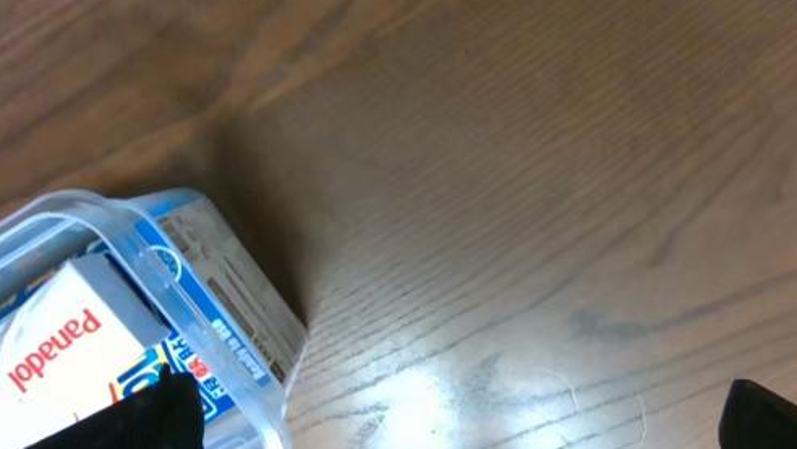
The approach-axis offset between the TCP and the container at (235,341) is 106mm.
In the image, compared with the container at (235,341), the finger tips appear lower.
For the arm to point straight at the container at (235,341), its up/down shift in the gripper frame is 63mm down.
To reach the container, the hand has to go left.
